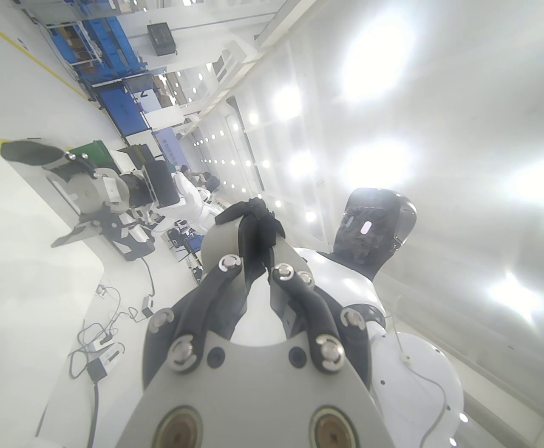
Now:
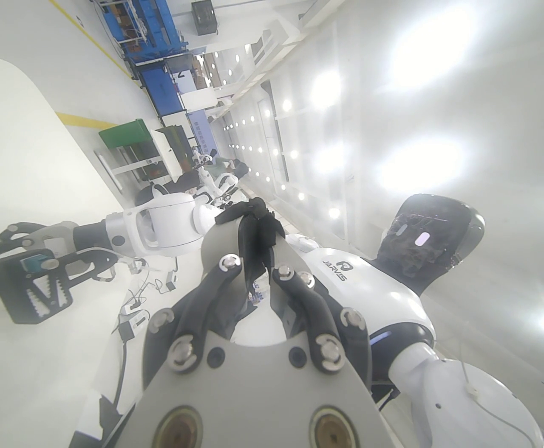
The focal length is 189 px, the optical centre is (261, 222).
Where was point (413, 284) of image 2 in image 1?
[364, 270]
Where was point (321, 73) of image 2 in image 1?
[281, 88]
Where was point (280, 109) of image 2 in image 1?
[248, 123]
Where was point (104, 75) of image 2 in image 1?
[55, 98]
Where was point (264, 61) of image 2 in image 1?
[226, 79]
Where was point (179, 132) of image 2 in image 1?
[144, 150]
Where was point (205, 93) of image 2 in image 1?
[170, 111]
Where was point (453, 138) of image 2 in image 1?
[403, 139]
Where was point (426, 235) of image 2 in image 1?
[369, 223]
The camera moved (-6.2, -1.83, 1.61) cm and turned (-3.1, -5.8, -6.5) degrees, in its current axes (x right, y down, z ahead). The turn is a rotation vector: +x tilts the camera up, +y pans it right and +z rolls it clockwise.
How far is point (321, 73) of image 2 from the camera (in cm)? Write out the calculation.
Match in image 1: (281, 88)
Lens distortion: small
With the camera's turn undone = (281, 88) rotated by (3.1, 5.8, 6.5) degrees = (319, 73)
Parallax in x = 319 - 321 = -2 px, too small to triangulate
Estimated depth ≈ 742.3 cm
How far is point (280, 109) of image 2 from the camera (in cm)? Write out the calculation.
Match in image 1: (248, 123)
Lens distortion: small
With the camera's turn undone = (248, 123) rotated by (3.1, 5.8, 6.5) degrees = (279, 110)
Parallax in x = 279 - 280 = -1 px, too small to triangulate
Estimated depth ≈ 1021.6 cm
